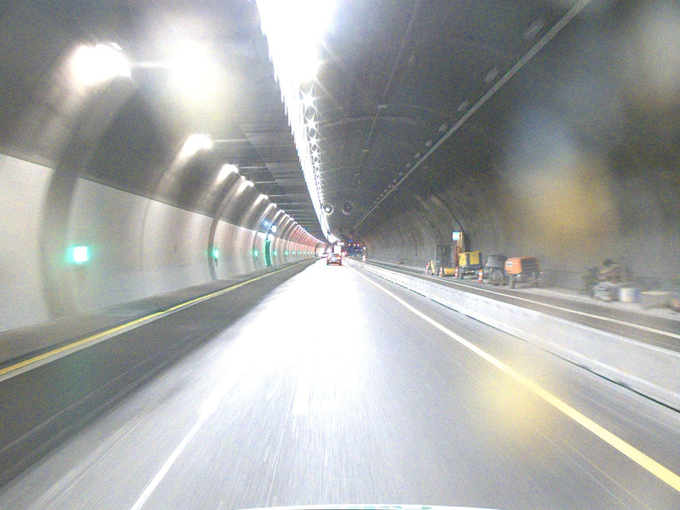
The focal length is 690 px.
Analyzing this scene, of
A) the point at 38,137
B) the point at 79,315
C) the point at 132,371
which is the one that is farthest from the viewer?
the point at 79,315

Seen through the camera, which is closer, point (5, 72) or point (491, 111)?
point (5, 72)

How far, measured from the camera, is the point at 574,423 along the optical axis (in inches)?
250

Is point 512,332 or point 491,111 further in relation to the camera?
point 491,111

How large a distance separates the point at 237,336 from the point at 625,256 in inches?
706

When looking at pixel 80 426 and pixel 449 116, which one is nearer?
pixel 80 426

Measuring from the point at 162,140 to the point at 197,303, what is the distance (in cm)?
455

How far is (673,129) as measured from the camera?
63.1 ft

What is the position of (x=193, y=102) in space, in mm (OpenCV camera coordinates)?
(-3742, -3710, 17502)

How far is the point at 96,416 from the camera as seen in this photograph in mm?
6377

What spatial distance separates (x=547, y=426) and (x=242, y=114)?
47.8ft

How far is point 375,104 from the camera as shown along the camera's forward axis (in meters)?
32.2

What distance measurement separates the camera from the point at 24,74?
1100cm

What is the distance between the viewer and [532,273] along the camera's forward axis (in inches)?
1238

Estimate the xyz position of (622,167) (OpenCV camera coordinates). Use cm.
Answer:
(973, -286, 2358)

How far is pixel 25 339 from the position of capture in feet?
36.5

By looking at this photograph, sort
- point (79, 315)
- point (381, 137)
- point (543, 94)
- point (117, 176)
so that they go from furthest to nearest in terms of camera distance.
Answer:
point (381, 137) → point (543, 94) → point (117, 176) → point (79, 315)

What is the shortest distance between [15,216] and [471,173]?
3098 centimetres

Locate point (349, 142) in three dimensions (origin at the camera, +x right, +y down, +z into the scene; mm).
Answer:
(620, -6711, 42944)

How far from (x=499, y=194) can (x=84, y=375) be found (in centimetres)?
3351

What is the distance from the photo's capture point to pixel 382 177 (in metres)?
60.6

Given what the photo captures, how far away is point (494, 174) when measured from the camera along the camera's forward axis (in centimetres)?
3714

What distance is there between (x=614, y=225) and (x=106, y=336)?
20327 millimetres
